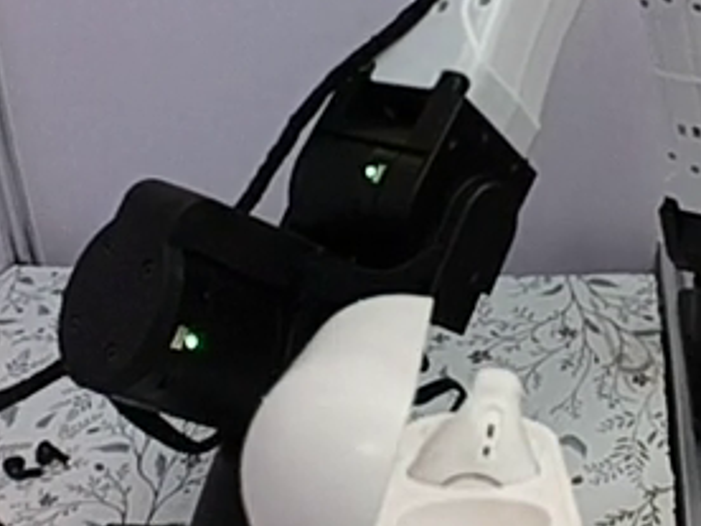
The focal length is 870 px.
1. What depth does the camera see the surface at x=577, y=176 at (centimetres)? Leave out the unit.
80.2
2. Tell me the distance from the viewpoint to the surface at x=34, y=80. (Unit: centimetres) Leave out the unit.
93.2
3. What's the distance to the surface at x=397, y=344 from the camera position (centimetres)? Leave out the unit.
10.1
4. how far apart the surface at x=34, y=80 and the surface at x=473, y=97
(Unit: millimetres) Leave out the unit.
759
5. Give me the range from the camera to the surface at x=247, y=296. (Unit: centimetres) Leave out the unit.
26.9
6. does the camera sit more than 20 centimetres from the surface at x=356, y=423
No
